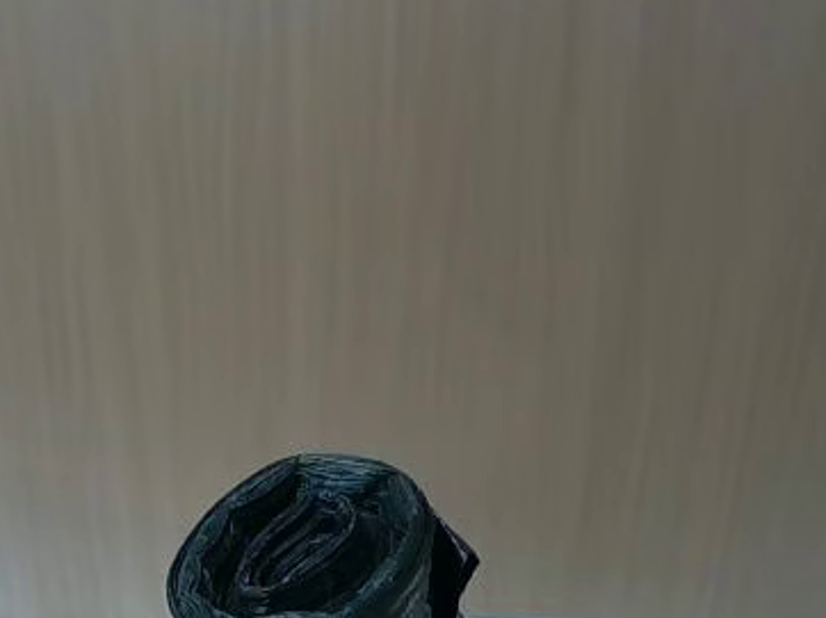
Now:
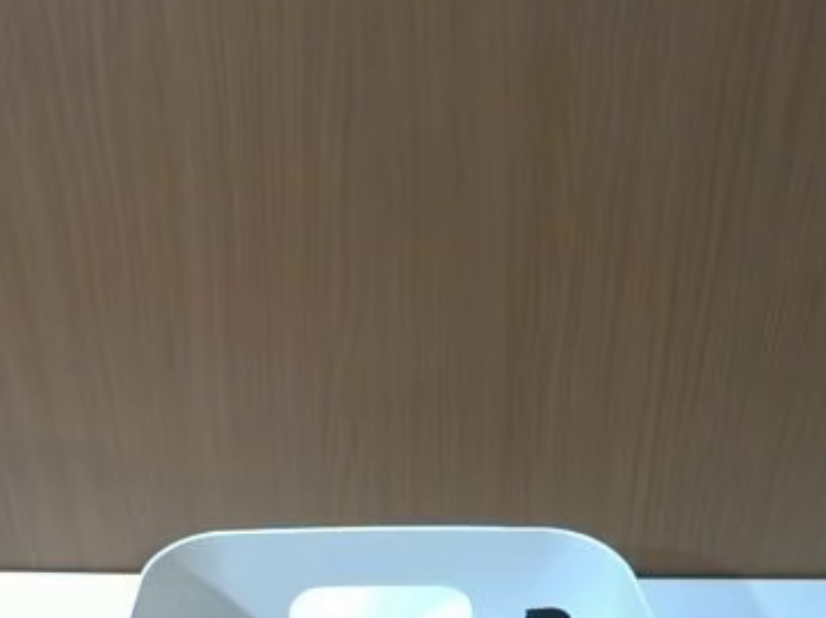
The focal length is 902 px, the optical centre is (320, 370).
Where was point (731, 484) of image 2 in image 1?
[799, 586]
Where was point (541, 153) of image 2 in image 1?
[632, 268]
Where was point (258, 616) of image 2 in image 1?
out of view
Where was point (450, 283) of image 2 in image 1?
[537, 383]
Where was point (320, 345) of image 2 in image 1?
[408, 435]
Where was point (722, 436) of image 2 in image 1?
[792, 539]
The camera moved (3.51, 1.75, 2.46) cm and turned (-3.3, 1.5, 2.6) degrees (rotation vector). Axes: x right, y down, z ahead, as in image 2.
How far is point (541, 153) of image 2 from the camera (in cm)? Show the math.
Match in image 1: (632, 268)
Lens distortion: small
Corrected for the turn = (632, 268) rotated by (3.3, -1.5, -2.6) degrees = (602, 203)
Shift in x = 602 − 541 = 61 px
Pixels from centre = 602 − 320 = 282 px
Depth = (focal length × move right − pixels from centre × move ahead) / shift = (902 × 3.51 − 282 × 2.46) / 61 = (3166.02 − 693.72) / 61 = 2472.3 / 61 = 40.5 cm
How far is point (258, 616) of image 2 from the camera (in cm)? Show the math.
Match in image 1: out of view, so can't triangulate
Estimated depth ≈ 39.3 cm
